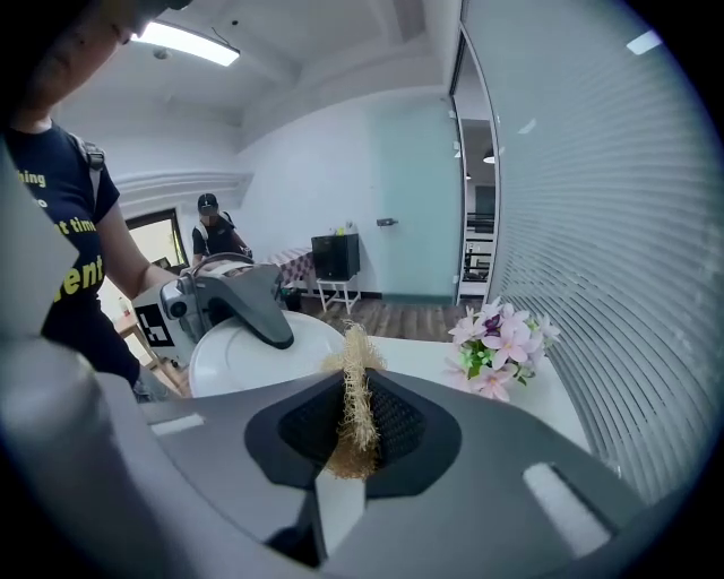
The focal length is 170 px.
measured depth of the surface at <483, 373>: 0.2 meters.
depth at the surface at <389, 275>: 2.1 meters.
the surface at <437, 376> observed depth: 0.4 meters.
the surface at <389, 275> to the surface at <483, 373> straight line: 1.9 meters.
the surface at <397, 162> observed depth: 1.5 meters.
camera distance the surface at <261, 231> minus the surface at <397, 197>: 0.8 meters.
spatial distance the surface at <397, 197> to the surface at <437, 376>: 1.7 meters.
